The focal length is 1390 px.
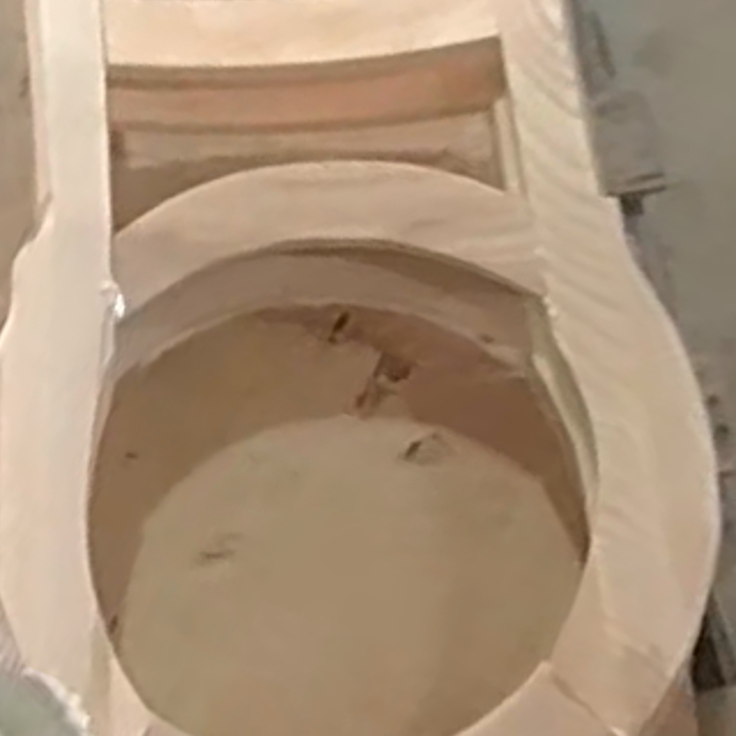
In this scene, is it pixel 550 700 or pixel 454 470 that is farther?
pixel 454 470

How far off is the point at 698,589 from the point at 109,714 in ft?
1.24

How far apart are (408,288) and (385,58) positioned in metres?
0.18

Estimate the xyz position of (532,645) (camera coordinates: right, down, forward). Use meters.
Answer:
(0.109, 0.184, 0.964)

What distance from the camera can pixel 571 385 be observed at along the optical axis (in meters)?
0.96

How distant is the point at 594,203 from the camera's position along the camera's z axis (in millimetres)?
933

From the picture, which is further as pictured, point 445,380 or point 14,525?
point 445,380

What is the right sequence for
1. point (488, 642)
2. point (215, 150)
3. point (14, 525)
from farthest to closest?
point (215, 150)
point (488, 642)
point (14, 525)

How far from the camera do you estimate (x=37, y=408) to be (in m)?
0.88

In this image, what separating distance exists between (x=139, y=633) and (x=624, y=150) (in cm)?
53.1

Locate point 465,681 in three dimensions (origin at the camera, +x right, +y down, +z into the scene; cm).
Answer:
(6.4, 20.9, 96.3)

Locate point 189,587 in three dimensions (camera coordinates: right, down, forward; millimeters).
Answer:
(-128, 156, 997)

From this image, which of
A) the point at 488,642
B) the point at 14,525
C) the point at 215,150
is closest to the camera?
the point at 14,525

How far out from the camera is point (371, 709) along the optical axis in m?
0.97

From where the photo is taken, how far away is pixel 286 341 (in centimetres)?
104.3

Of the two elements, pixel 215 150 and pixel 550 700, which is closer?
pixel 550 700

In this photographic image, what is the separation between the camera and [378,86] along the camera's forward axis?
3.332 ft

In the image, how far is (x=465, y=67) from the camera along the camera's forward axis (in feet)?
3.32

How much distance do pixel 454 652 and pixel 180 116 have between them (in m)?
0.43

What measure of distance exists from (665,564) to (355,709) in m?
0.23

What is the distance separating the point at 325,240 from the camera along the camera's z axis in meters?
0.96

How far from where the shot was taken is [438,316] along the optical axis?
3.520 ft

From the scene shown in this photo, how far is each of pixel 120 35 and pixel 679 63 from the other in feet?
2.13
